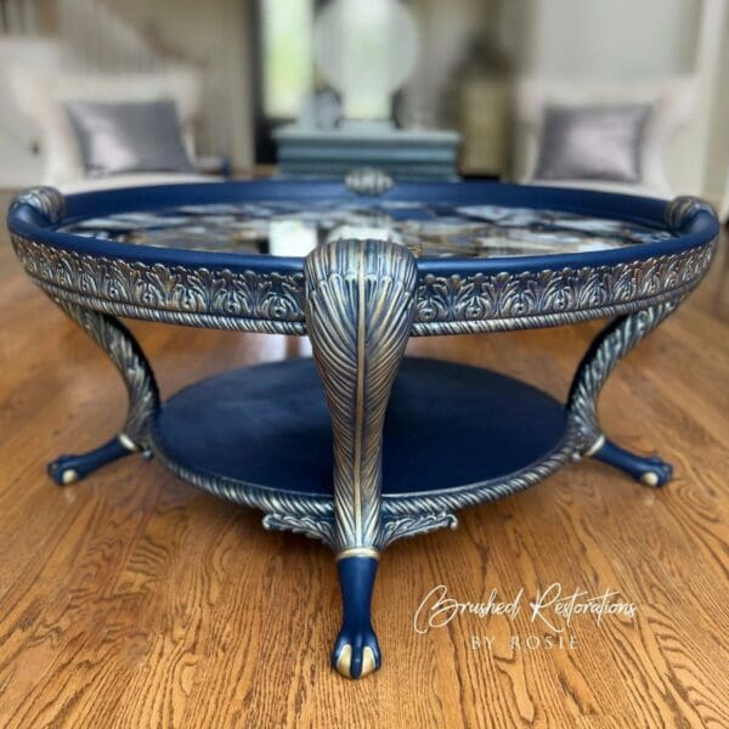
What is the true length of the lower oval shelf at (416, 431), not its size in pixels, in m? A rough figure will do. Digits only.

0.6

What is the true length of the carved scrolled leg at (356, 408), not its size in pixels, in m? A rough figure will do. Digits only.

0.5

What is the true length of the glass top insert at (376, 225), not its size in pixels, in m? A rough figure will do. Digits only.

0.9

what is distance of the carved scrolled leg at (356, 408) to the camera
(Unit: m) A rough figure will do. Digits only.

1.5

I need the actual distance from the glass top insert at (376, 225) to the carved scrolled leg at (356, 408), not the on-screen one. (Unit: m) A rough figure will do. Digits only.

0.6

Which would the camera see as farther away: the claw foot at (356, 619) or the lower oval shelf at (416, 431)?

lower oval shelf

